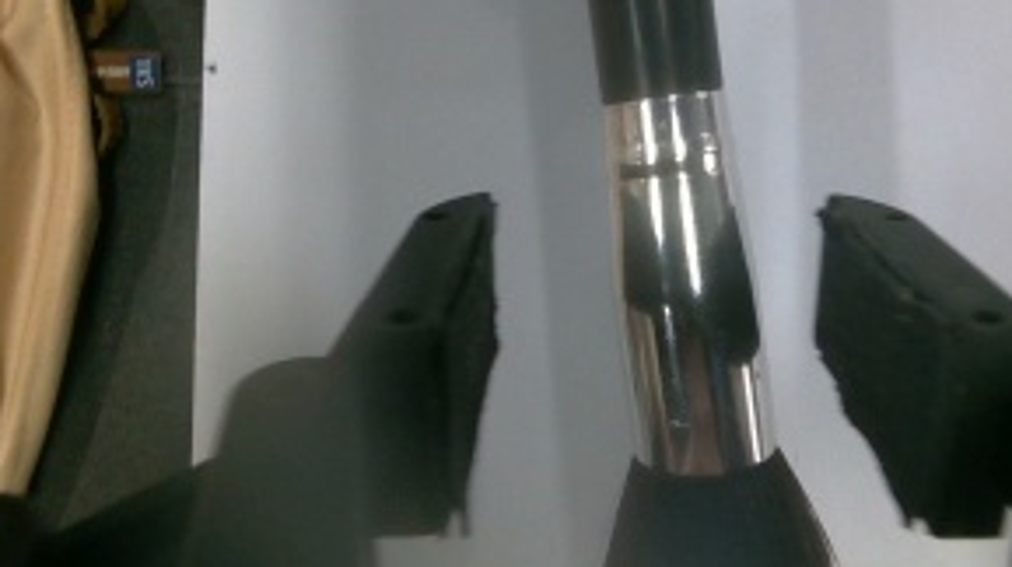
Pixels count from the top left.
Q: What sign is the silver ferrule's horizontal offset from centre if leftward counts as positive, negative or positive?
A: Negative
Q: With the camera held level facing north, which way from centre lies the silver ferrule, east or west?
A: East
